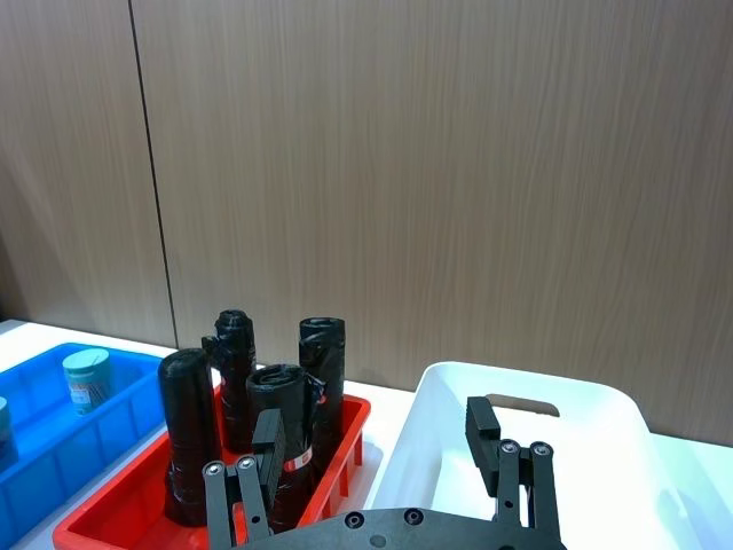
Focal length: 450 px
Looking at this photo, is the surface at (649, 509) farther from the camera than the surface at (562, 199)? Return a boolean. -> false
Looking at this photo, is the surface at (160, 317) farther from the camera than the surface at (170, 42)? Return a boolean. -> true
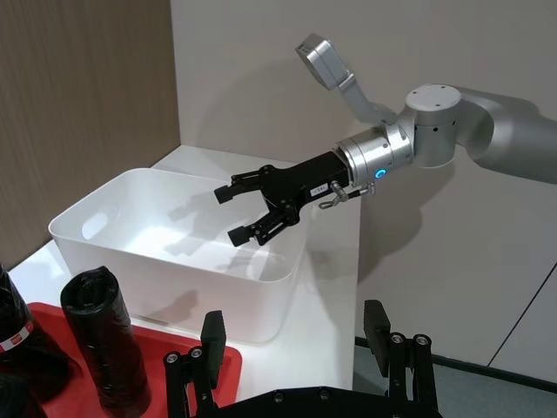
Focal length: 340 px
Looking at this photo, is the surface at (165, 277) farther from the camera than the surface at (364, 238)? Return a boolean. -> false
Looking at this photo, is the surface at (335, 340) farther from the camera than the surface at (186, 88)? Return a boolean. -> false
